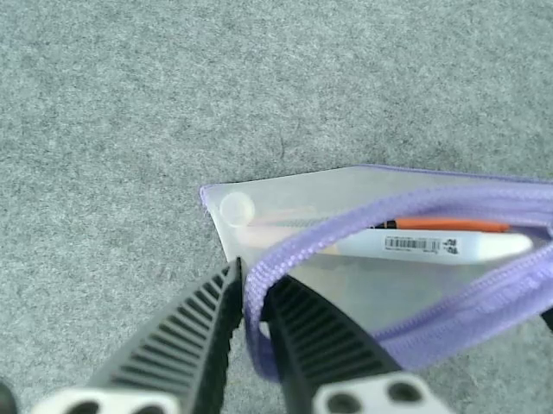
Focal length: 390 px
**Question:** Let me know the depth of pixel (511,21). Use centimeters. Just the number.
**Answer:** 35

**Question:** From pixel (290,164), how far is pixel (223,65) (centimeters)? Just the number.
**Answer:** 10

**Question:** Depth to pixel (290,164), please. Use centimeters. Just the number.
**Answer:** 31

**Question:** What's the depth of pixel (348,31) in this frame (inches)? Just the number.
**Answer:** 13

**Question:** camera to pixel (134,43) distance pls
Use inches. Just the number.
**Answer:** 12

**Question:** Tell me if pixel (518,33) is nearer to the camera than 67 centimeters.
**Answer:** Yes.

